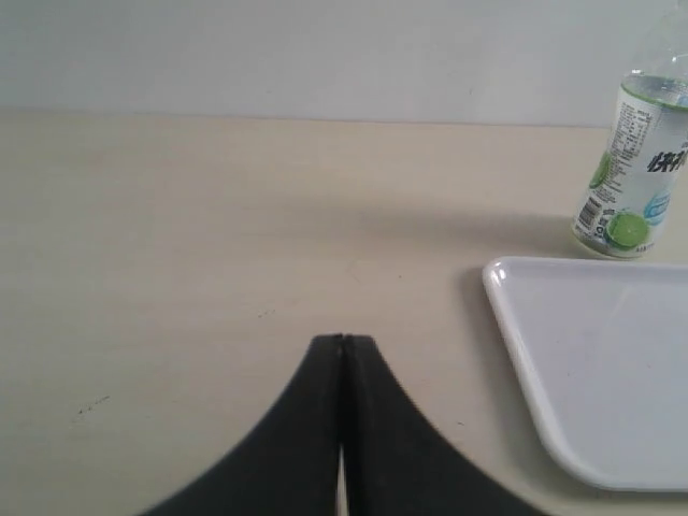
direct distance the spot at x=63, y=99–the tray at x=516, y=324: 22.2 inches
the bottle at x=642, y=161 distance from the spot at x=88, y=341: 16.6 inches
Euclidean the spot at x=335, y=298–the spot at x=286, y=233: 3.6 inches
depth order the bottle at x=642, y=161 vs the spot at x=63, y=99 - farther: The spot at x=63, y=99
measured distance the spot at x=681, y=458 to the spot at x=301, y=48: 20.5 inches
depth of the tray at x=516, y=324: 15.0 inches
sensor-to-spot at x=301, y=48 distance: 24.2 inches
